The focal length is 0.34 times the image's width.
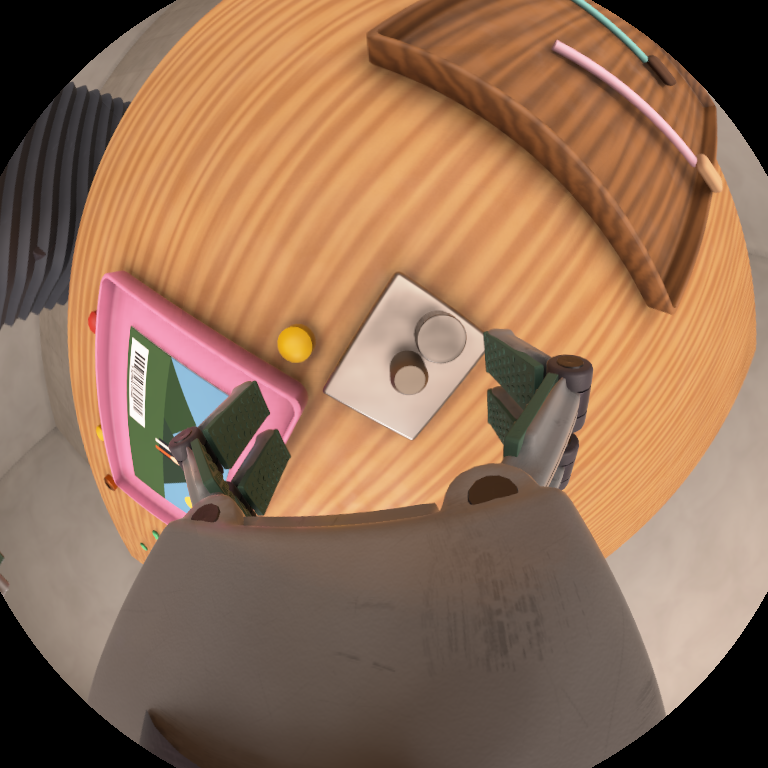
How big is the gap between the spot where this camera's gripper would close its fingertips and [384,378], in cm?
7.0

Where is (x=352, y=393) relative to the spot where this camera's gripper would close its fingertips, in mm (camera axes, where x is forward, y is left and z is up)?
(74, 20, 2)

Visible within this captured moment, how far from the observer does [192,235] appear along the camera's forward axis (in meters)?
0.157

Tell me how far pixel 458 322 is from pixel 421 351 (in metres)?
0.031

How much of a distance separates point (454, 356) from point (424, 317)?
3.3 centimetres

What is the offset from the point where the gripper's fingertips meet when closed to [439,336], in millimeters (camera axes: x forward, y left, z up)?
(38, -41, 40)

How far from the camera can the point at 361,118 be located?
0.405 ft

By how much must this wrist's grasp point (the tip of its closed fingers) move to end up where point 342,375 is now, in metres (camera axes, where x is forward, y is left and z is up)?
(0.067, 0.027, 0.015)

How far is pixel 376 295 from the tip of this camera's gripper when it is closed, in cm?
9.2

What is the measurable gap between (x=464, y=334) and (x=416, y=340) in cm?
3.2

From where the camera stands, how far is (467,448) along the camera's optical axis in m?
0.243

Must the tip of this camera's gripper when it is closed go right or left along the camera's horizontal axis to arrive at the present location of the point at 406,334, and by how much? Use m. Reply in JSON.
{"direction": "right", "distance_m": 0.020}

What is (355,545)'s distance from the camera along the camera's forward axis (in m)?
0.032

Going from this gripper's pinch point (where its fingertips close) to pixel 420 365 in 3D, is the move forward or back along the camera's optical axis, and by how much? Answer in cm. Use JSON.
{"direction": "forward", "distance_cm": 4.1}

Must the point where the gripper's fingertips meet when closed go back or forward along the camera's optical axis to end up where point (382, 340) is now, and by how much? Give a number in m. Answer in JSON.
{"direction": "forward", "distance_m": 0.056}

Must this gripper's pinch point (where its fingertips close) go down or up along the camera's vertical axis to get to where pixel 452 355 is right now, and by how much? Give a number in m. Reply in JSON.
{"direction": "up", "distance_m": 0.028}

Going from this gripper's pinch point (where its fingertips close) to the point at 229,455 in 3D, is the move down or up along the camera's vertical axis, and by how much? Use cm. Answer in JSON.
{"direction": "down", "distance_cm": 2.0}

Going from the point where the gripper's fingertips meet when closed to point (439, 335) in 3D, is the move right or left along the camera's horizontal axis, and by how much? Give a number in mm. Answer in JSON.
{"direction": "right", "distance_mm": 41}

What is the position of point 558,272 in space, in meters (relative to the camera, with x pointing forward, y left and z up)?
(0.171, -0.145, 0.092)

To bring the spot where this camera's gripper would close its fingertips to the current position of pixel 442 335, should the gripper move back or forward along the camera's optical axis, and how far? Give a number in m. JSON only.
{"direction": "forward", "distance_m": 0.038}
